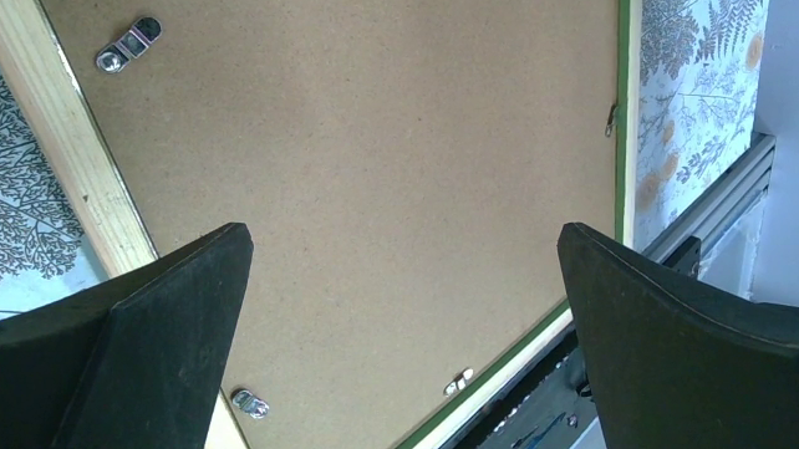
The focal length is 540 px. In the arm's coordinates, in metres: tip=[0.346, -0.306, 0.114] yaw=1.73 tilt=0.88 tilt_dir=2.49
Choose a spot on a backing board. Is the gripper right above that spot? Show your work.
Backing board: at (359, 108)
Spot straight below the gripper: (258, 153)
Error right in the image ≈ 0.048 m
Error up in the image ≈ 0.011 m
Image right, in the arm's axes = (cos(yaw), sin(yaw)) = (cos(1.73), sin(1.73)) = (-0.159, 0.987)
Image up, in the arm's axes = (-sin(yaw), cos(yaw)) = (-0.987, -0.159)
Move = error right × image right + error up × image up = 0.048 × (-0.159, 0.987) + 0.011 × (-0.987, -0.159) = (-0.018, 0.046) m
New position = tip + move = (0.346, -0.306) + (-0.018, 0.046) = (0.328, -0.260) m
Length of the move = √((-0.018)² + 0.046²) = 0.049 m
Lined up (within 0.02 m)? 0.049 ≥ 0.02, so no
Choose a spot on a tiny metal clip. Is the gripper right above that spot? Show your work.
Tiny metal clip: at (142, 34)
Spot straight below the gripper: (258, 153)
Error right in the image ≈ -0.038 m
Error up in the image ≈ 0.050 m
Image right, in the arm's axes = (cos(yaw), sin(yaw)) = (cos(1.73), sin(1.73)) = (-0.159, 0.987)
Image up, in the arm's axes = (-sin(yaw), cos(yaw)) = (-0.987, -0.159)
Move = error right × image right + error up × image up = -0.038 × (-0.159, 0.987) + 0.050 × (-0.987, -0.159) = (-0.043, -0.045) m
New position = tip + move = (0.346, -0.306) + (-0.043, -0.045) = (0.303, -0.351) m
Length of the move = √((-0.043)² + (-0.045)²) = 0.062 m
Lined up (within 0.02 m)? 0.062 ≥ 0.02, so no
